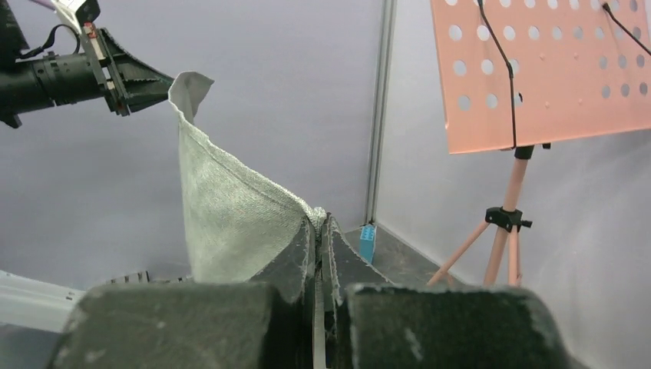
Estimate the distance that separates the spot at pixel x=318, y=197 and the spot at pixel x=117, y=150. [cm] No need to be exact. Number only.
57
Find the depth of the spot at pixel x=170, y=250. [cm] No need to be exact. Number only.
88
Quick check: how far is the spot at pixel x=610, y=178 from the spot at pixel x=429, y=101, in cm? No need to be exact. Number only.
45
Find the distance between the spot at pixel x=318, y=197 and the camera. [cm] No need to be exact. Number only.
107
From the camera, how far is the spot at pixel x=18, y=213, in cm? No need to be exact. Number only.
68
